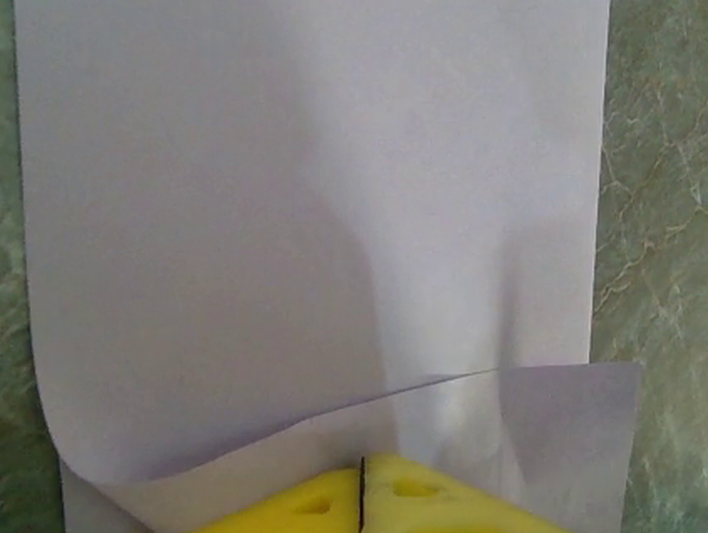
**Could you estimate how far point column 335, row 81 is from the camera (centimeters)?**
8.5 centimeters

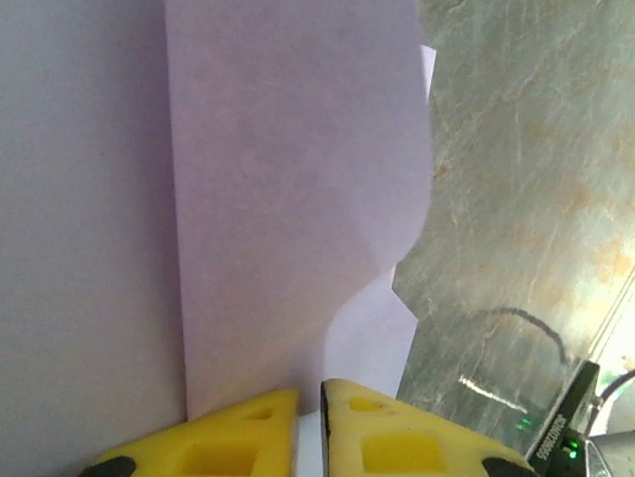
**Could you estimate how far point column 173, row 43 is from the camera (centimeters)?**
6.0 centimeters

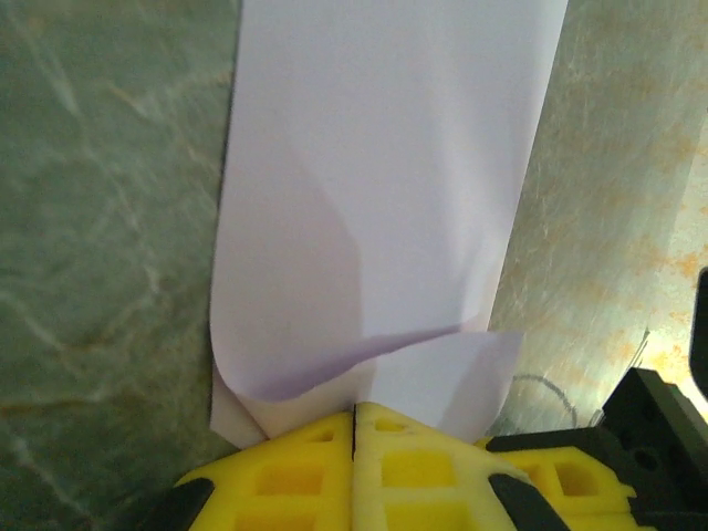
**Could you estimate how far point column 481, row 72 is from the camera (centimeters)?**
10.2 centimeters

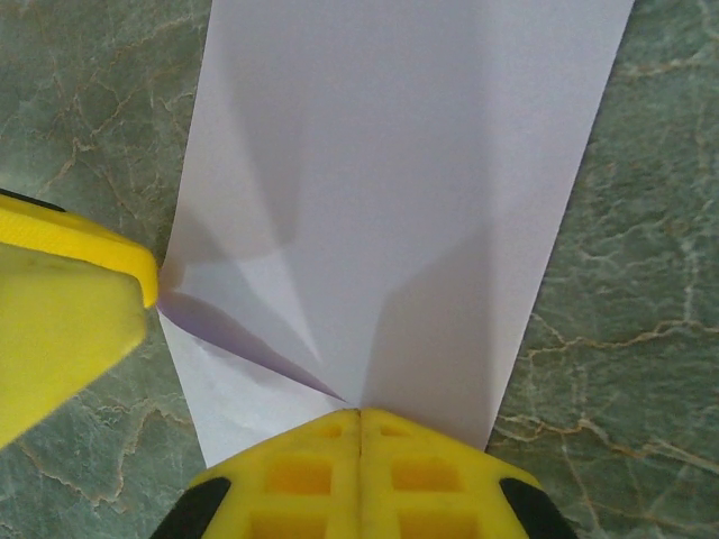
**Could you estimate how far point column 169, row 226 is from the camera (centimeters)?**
12.8 centimeters

